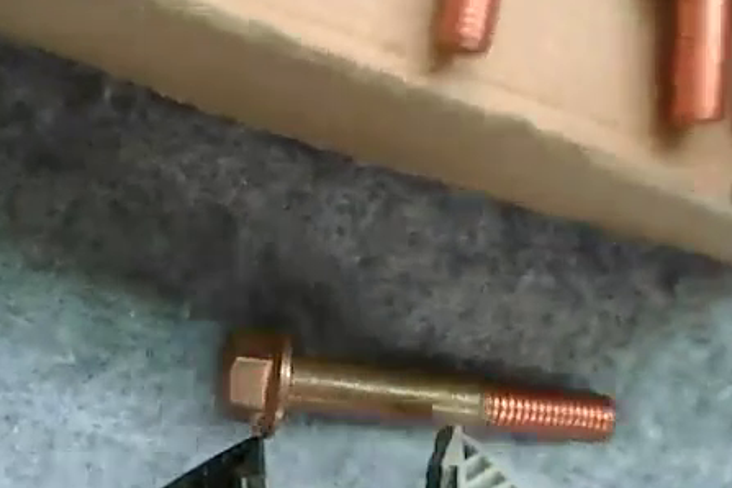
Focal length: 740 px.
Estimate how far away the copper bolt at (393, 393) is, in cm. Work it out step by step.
Real span ≈ 7.0 cm
Opposite edges: (222, 378), (615, 414)
Apparent span = √((615 - 222)² + (414 - 378)²) = 395 px
Distance = focal length · real span / apparent span = 740 · 7.0 / 395 = 13.1 cm
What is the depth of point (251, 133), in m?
0.12
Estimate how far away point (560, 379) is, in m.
0.13
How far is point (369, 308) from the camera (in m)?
0.12
